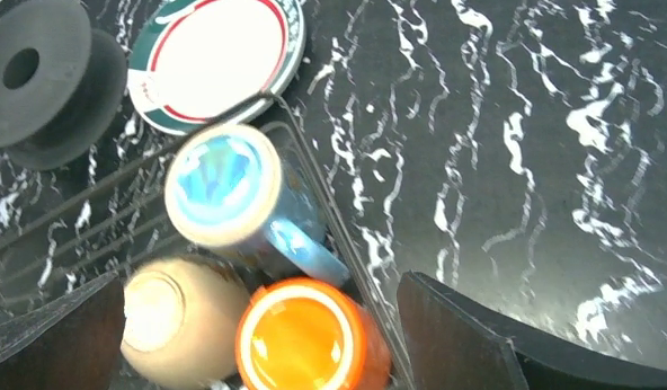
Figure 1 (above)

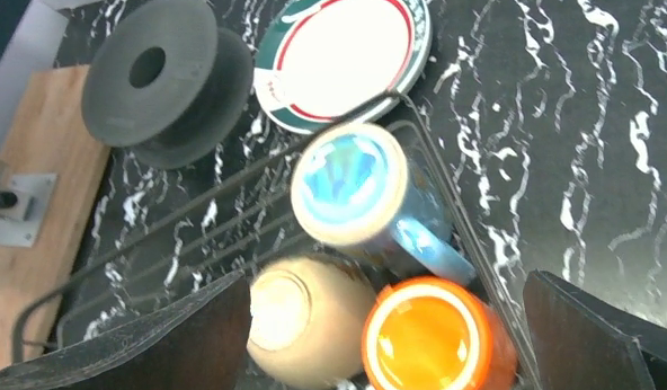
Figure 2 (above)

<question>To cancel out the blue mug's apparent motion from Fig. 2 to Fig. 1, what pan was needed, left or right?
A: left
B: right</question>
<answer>A</answer>
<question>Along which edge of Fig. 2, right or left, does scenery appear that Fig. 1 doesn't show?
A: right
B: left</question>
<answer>B</answer>
